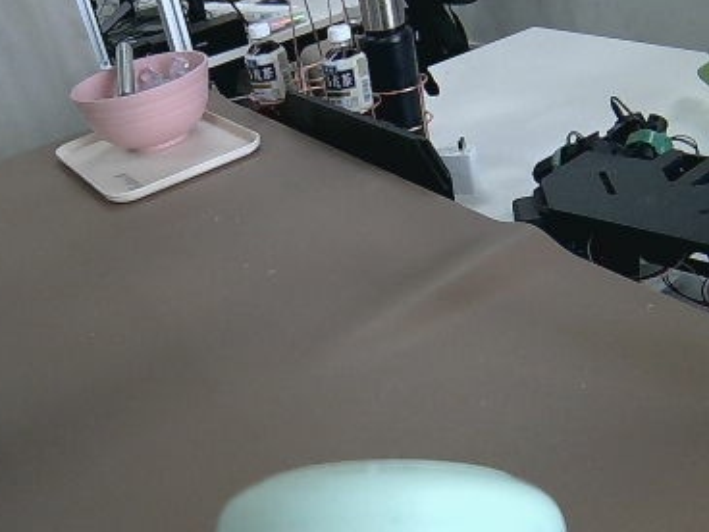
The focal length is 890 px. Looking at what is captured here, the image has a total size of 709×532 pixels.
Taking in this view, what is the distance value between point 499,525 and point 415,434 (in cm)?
49.9

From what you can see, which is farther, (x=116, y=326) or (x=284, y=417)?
(x=116, y=326)

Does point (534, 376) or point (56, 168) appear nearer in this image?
point (534, 376)

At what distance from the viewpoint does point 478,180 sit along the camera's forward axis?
1.192 meters

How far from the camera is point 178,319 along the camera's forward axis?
0.817 meters

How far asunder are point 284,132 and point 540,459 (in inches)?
29.47

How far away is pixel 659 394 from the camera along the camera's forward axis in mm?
595

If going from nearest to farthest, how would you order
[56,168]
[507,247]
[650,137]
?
[507,247] < [650,137] < [56,168]

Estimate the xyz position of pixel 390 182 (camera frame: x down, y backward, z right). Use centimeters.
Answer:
(-9.3, -99.4, 3.9)

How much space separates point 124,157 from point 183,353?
0.568 meters

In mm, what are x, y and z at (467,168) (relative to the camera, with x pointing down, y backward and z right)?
(-122, -1129, 141)

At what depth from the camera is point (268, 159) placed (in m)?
1.135

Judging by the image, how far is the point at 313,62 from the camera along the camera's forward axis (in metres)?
1.293

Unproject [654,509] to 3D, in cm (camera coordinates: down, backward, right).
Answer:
(13.8, -50.9, 17.0)

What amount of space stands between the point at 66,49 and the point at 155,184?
967mm

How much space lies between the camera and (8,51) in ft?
6.150

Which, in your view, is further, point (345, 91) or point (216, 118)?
point (216, 118)

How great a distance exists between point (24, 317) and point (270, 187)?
0.321 m

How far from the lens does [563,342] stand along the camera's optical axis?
66.8cm

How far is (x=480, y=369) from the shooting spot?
658 mm

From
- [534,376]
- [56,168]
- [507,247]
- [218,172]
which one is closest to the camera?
[534,376]

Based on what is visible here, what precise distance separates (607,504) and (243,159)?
0.753 meters

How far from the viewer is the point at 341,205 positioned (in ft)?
3.163
